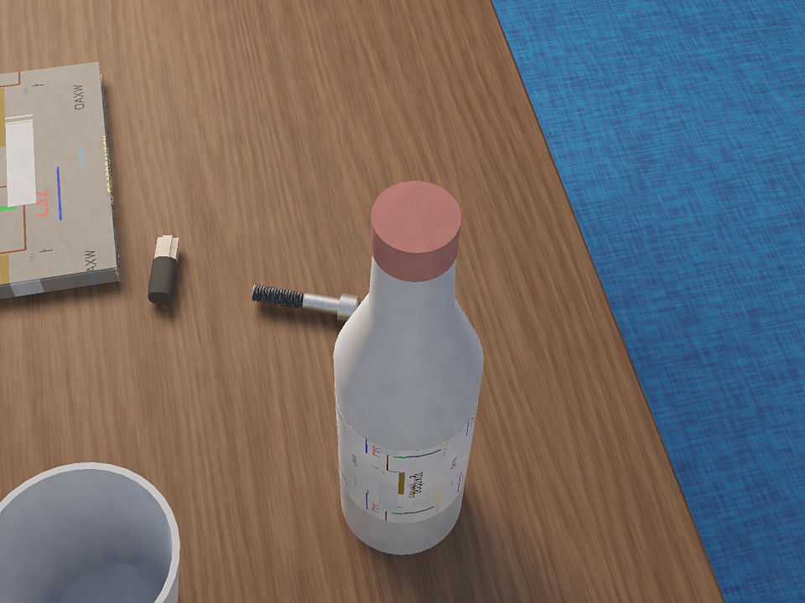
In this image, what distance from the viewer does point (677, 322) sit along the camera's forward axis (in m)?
1.650

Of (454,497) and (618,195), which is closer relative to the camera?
(454,497)

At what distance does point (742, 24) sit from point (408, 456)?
169.9 cm

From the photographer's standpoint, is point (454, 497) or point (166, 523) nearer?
point (166, 523)

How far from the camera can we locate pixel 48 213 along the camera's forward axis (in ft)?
2.156

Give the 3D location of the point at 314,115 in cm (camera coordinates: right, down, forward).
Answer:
(-5.4, -11.5, 71.8)

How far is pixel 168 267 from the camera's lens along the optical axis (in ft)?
2.093

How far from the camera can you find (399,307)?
40.8cm

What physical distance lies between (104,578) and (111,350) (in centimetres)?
12.8

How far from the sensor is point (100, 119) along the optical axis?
696mm

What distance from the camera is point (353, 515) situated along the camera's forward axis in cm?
55.2

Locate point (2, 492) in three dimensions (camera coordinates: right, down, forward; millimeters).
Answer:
(-198, 95, 578)

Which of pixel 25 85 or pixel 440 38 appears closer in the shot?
pixel 25 85

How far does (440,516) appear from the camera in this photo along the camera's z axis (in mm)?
540

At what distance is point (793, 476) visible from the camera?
1524 mm

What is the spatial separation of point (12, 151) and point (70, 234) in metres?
0.073

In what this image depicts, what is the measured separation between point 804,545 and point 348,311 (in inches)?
41.27

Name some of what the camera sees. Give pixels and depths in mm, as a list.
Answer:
- bottle (407, 378): 435 mm
